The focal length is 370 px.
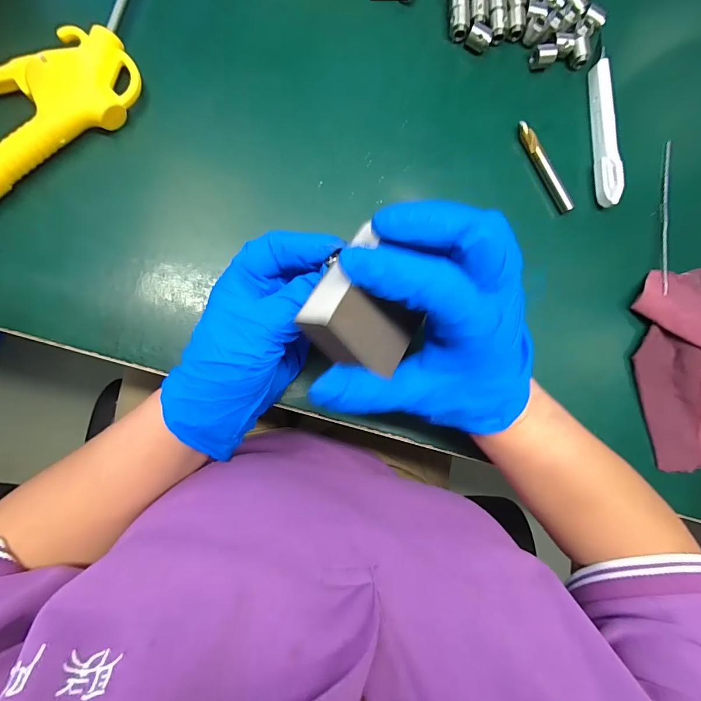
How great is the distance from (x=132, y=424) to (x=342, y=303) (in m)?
0.151

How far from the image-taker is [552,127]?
0.314 metres

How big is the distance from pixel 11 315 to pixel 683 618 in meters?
0.445

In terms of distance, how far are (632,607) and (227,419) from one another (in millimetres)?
270

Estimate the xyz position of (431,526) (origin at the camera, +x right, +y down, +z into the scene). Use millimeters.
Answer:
(51, 110, 233)

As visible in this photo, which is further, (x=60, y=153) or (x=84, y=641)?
(x=60, y=153)

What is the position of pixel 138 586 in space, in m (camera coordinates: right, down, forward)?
(-0.092, 0.103, 0.162)

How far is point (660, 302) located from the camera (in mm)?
303

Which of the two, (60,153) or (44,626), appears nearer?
(44,626)

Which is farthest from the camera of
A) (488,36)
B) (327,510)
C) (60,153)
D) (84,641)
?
(488,36)

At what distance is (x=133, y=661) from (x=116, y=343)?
0.593 feet

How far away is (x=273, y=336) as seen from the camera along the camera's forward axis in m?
0.198

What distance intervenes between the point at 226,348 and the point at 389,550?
14.4 cm

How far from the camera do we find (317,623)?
0.166 metres

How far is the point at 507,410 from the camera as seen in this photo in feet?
0.672

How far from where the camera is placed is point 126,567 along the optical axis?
6.61 inches

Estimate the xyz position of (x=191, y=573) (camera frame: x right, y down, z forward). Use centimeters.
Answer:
(-7.2, 10.2, 16.9)

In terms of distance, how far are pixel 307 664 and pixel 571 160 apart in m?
0.393

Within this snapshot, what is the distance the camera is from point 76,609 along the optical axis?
0.151 meters

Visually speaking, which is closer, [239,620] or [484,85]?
[239,620]

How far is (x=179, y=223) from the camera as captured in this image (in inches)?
10.68

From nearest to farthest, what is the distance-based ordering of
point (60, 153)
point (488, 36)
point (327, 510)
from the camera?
point (327, 510)
point (60, 153)
point (488, 36)

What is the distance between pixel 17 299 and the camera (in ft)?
0.792
